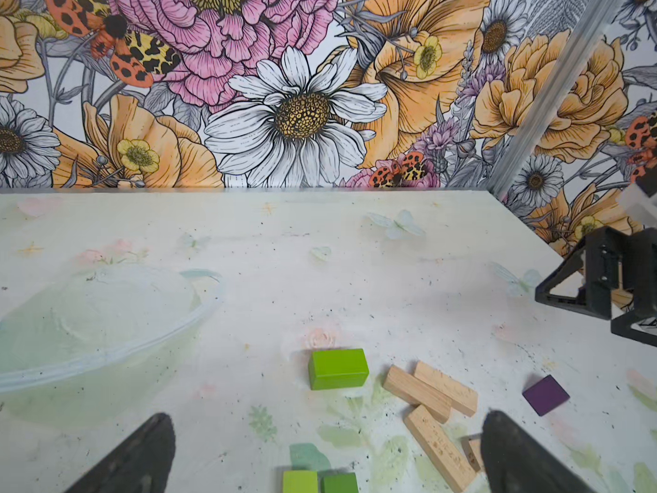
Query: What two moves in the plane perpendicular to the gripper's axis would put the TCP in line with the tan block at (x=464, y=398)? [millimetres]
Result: 159 millimetres to the right, 218 millimetres down
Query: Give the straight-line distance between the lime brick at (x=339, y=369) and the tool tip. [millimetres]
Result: 255 millimetres
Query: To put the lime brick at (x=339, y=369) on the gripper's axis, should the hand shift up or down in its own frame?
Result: down
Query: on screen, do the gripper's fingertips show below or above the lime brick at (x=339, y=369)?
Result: below
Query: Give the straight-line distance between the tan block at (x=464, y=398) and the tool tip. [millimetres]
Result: 332 millimetres
